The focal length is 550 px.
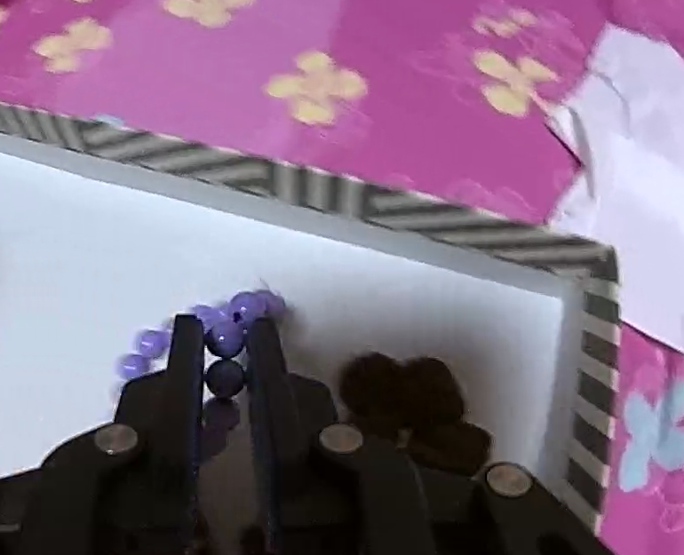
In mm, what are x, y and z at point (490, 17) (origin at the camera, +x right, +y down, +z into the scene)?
(82, -127, 250)

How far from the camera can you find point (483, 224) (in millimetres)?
159

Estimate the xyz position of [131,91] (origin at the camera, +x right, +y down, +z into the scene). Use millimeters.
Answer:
(-93, -83, 220)

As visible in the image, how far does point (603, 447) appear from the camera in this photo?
0.128 metres

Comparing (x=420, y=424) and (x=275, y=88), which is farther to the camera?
(x=275, y=88)

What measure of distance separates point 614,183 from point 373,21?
0.137 m

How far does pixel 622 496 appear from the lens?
0.510ft

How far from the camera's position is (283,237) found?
18.6 cm

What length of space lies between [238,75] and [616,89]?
0.573 ft

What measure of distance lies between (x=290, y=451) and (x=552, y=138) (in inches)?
7.31

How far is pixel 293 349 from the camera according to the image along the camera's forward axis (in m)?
0.171

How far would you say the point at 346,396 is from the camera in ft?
0.451

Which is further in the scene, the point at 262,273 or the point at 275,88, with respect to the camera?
the point at 275,88

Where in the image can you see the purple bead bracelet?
(152,345)

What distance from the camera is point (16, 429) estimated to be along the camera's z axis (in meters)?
0.153

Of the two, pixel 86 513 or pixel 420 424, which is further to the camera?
pixel 420 424

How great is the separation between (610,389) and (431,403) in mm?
51

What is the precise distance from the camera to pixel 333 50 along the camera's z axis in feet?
0.770
